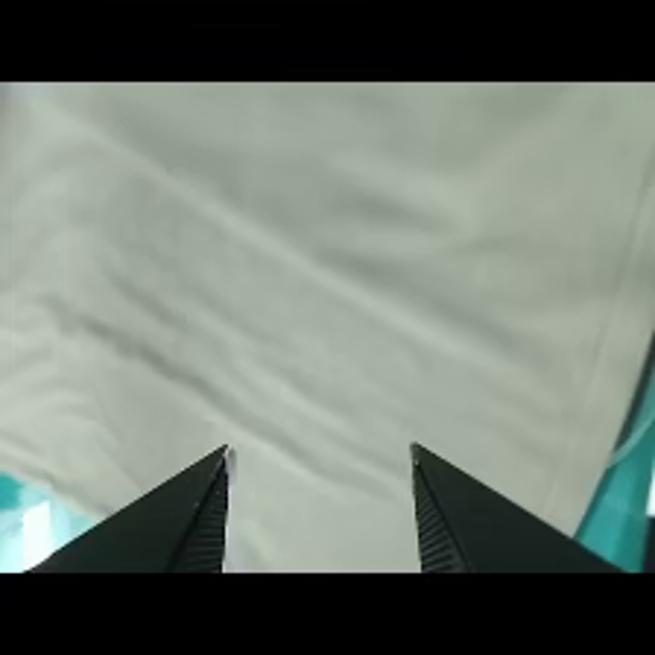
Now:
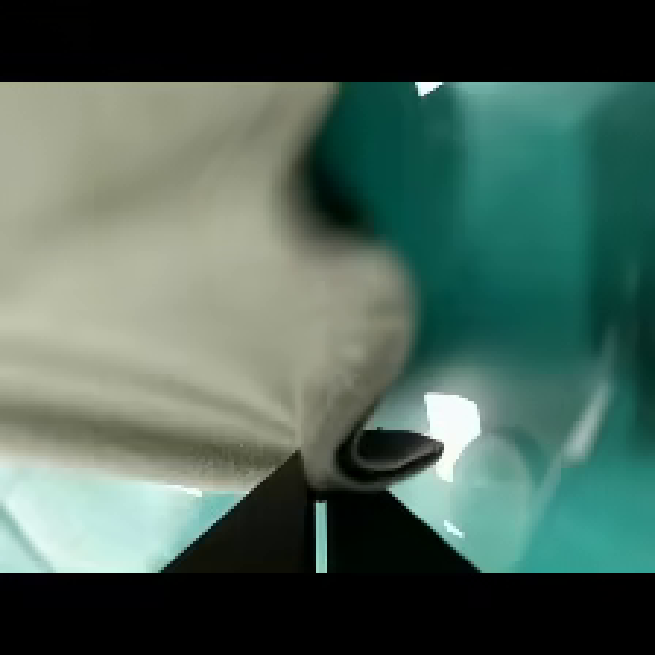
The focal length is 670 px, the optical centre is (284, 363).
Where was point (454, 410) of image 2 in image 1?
out of view
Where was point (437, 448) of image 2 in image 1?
out of view
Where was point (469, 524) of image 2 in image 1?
out of view
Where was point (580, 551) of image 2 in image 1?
out of view
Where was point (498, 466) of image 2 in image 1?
out of view
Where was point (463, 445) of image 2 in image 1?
out of view
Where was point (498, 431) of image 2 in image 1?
out of view
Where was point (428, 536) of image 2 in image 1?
on the gripper
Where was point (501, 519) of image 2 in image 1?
out of view
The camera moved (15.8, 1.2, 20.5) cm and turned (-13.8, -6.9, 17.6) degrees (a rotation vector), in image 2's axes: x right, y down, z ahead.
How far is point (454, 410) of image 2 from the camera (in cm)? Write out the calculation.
Match in image 1: out of view, so can't triangulate
Depth ≈ 14.3 cm
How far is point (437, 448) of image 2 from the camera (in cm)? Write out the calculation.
Match in image 1: out of view, so can't triangulate
Depth ≈ 15.1 cm
